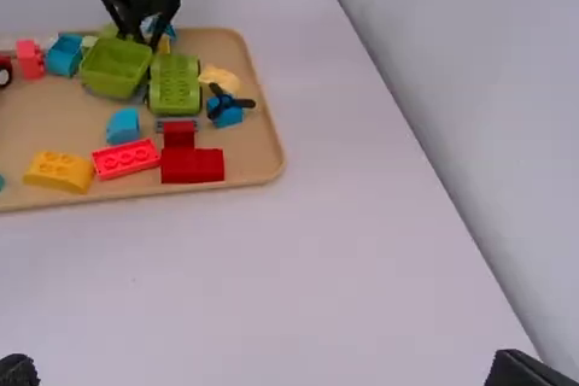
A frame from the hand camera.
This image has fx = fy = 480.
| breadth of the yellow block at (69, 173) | 0.035 metres. |
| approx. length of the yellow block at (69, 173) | 0.058 metres. |
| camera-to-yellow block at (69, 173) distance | 0.454 metres. |
